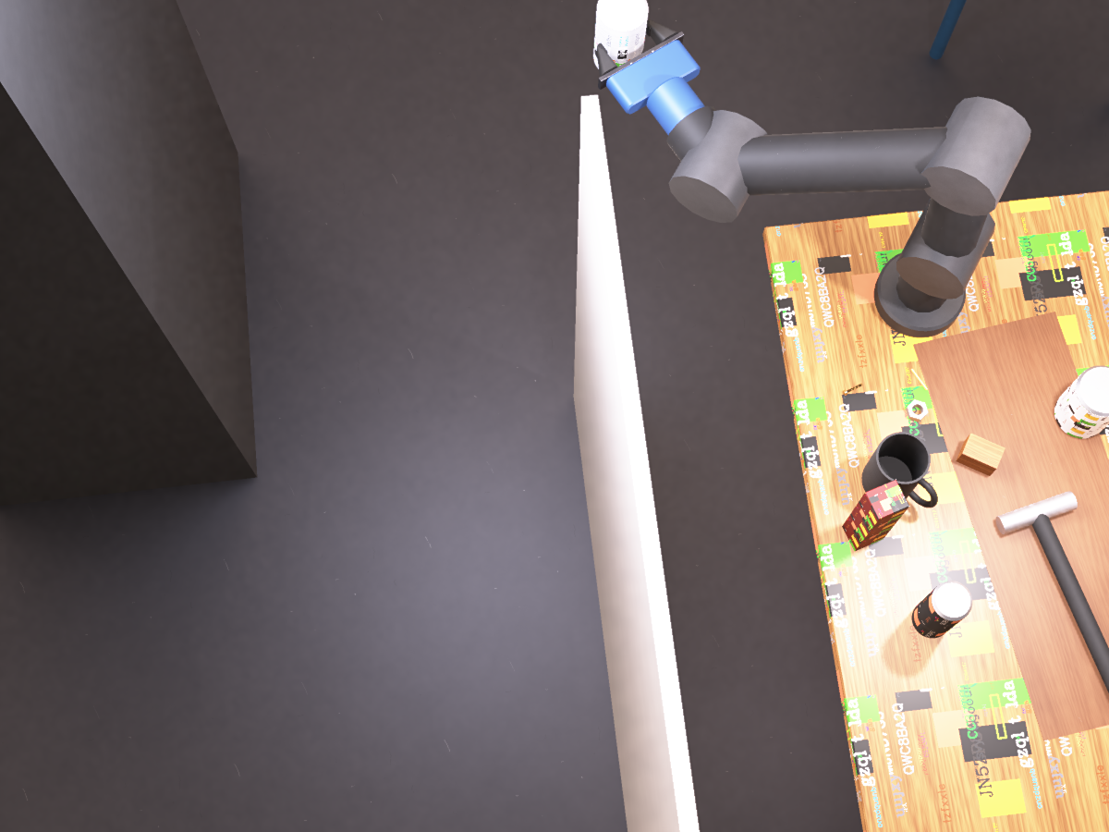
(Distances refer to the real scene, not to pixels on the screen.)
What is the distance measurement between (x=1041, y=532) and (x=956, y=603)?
22.4 cm

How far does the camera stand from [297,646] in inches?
115.75

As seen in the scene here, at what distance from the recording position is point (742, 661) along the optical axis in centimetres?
293.0

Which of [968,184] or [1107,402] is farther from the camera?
[1107,402]

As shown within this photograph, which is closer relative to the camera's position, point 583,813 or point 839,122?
point 583,813

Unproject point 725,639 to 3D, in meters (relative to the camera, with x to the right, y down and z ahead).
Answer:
(0.310, 0.406, 2.942)

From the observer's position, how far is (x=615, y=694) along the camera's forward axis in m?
2.729

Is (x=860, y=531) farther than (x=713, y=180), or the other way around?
(x=860, y=531)

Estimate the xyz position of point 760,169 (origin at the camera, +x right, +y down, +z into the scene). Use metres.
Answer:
(0.257, -0.307, 2.018)

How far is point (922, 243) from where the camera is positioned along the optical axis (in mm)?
2153

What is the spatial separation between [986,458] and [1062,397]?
5.73 inches

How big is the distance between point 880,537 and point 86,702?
150.0 cm

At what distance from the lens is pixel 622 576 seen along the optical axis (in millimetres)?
2216

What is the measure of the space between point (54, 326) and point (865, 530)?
3.763 feet

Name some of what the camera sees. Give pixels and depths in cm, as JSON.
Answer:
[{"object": "nut", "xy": [920, 407], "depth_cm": 230.8}, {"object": "can", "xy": [942, 609], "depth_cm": 209.0}]

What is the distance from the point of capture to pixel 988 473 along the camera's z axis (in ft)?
7.473

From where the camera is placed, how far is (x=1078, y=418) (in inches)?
88.16

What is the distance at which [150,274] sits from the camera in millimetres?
2268
